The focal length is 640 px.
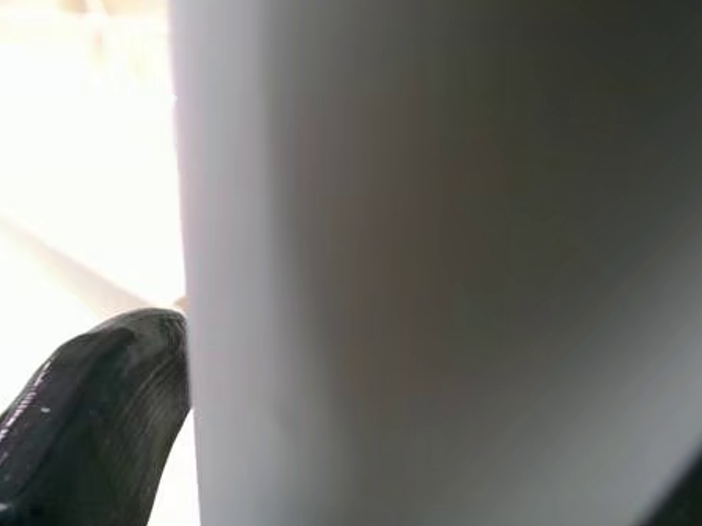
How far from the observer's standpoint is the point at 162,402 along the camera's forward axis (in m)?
0.076

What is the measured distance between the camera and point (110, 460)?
63mm

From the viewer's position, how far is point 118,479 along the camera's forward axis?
0.206ft

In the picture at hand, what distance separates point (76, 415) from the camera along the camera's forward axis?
63 millimetres

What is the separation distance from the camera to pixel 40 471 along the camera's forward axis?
2.31 inches

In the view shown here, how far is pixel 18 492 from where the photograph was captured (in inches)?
2.27

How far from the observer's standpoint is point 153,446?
0.073 meters

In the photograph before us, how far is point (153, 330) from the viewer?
82 mm
